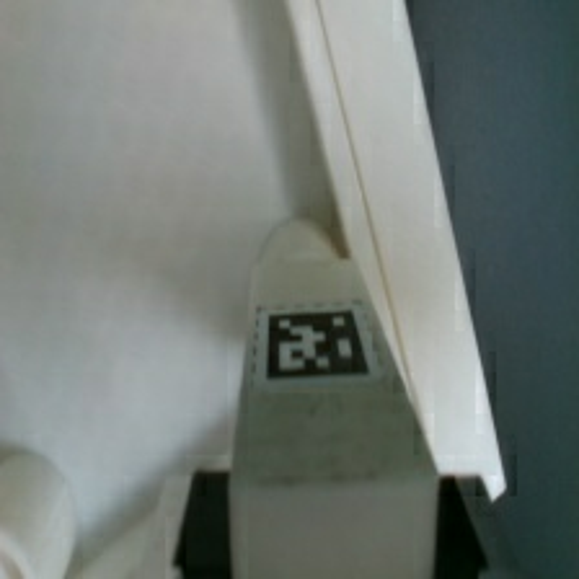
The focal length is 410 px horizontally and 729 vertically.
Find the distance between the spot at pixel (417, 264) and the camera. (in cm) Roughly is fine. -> Looks like 12 centimeters.
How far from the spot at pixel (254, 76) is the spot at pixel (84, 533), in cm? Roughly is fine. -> Around 12 centimeters, point to point.
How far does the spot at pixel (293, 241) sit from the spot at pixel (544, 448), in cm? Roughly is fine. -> The distance is about 12 centimeters.
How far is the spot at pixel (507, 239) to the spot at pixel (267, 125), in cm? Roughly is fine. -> They're about 9 centimeters apart.
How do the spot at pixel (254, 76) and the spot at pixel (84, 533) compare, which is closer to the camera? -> The spot at pixel (254, 76), I think.
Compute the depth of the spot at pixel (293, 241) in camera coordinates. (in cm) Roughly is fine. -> 14 centimeters from the camera.
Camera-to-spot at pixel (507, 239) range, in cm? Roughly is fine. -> Roughly 15 centimeters from the viewpoint.
